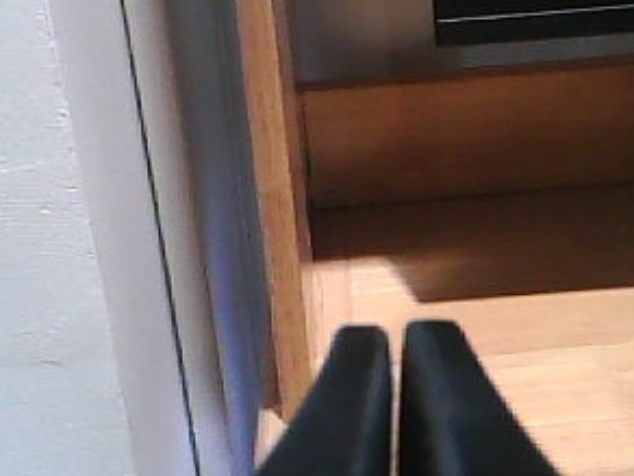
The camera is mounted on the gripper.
Prompt: distance the surface at (x=7, y=251) and the surface at (x=174, y=174)
Response: 14.0 cm.

Prompt: If I'm looking through this camera, how far away is the surface at (x=174, y=174)?
Response: 57.0 cm.

Prompt: closest to cam between the surface at (x=335, y=403) and the surface at (x=413, y=166)?
Response: The surface at (x=335, y=403).

Prompt: The surface at (x=7, y=251) is how far from the camera?
Response: 44.4 cm.

